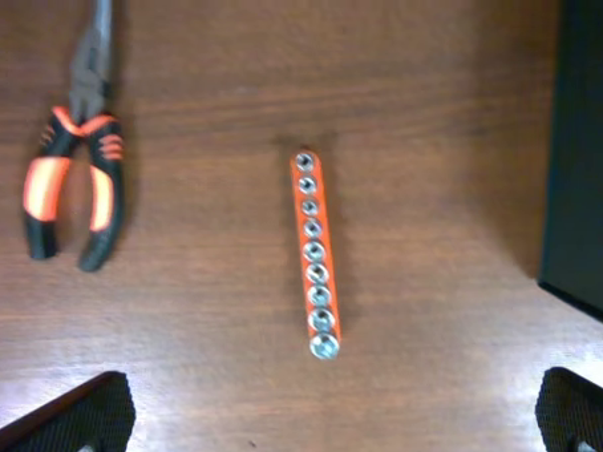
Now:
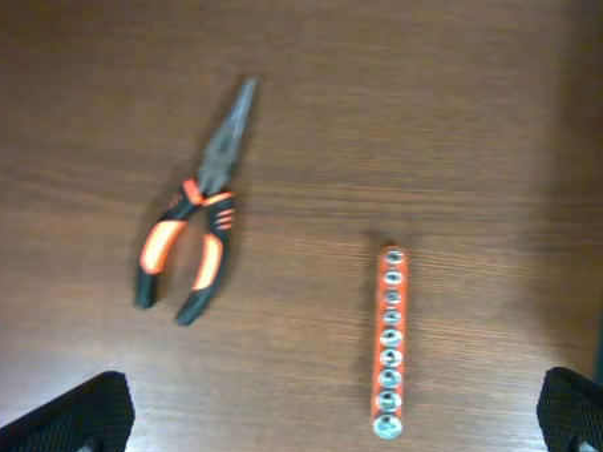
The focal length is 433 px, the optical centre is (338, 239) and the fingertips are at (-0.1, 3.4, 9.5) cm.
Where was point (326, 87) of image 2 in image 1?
out of view
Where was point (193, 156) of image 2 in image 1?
[62, 79]
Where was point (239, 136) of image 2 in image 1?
[107, 47]
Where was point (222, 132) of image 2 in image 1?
[85, 44]
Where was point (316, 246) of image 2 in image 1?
[222, 164]
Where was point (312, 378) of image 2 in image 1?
[243, 308]
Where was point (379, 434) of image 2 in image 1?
[318, 355]
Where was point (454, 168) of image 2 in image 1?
[363, 51]
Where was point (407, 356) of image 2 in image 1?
[337, 269]
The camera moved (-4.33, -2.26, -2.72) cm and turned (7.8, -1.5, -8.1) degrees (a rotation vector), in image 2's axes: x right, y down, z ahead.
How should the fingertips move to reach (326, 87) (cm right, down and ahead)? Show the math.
In image 1: out of view, so can't triangulate
Estimated depth: about 28.9 cm
Right of the camera = (x - centre x) * depth / focal length = (326 - 338) * 28.9 / 433 = -0.8 cm
Down from the camera = (y - centre y) * depth / focal length = (87 - 239) * 28.9 / 433 = -10.1 cm
Offset = (right, down, depth) - fingertips = (-0.8, -10.1, 28.9) - (-0.1, 3.4, 9.5) = (-0.7, -13.5, 19.4) cm
Between the fingers? no
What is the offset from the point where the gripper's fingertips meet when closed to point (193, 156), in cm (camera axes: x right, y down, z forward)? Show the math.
In image 1: (62, 79)
Lens distortion: small
Without the rotation = (62, 79) rotated by (-7.8, 1.5, 8.1) degrees = (109, 111)
Parallax in x = 109 - 193 = -84 px
Pixels from centre = 109 - 338 = -229 px
Depth = (focal length * move right - pixels from centre * move ahead) / parallax = (433 * (-4.33) - (-229) * (-2.72)) / (-84) = (-1874.89 - 622.88) / (-84) = -2497.77 / (-84) = 29.7 cm
Right of the camera = (x - centre x) * depth / focal length = (193 - 338) * 29.7 / 433 = -9.9 cm
Down from the camera = (y - centre y) * depth / focal length = (156 - 239) * 29.7 / 433 = -5.7 cm
Offset = (right, down, depth) - fingertips = (-9.9, -5.7, 29.7) - (-0.1, 3.4, 9.5) = (-9.8, -9.1, 20.2) cm
Between the fingers? no
